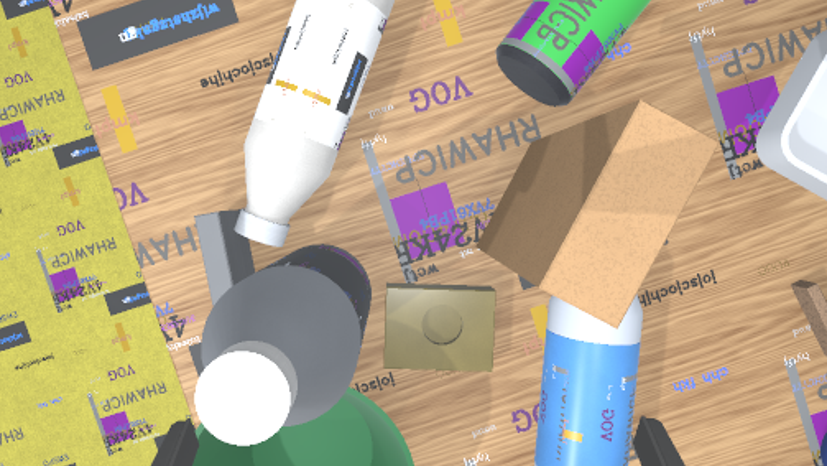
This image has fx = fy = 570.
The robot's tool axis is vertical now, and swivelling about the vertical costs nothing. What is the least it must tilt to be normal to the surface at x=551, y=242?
90 deg
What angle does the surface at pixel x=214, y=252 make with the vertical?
90 deg
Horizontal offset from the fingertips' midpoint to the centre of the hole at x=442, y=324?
0.037 m
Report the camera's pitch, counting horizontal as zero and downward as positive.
86 deg
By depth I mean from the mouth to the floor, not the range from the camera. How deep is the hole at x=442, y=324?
0.005 m
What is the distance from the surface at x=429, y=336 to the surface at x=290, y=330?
0.162 m
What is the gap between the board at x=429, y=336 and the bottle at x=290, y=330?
0.009 m
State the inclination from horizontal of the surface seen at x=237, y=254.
90 deg
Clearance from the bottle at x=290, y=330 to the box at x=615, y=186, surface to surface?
0.071 m
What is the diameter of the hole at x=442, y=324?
0.025 m
